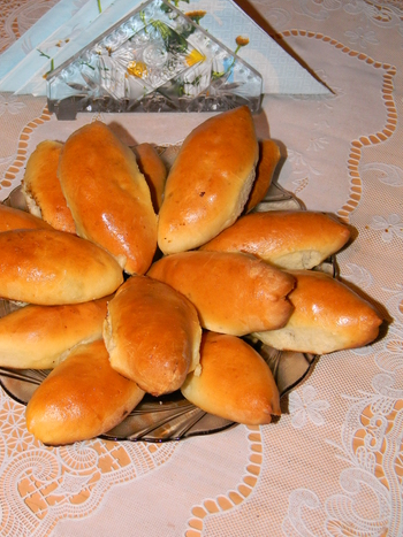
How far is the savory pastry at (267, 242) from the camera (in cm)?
56.4
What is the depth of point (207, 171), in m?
0.534
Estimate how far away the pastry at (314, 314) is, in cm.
52.7
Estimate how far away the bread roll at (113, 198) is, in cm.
54.7
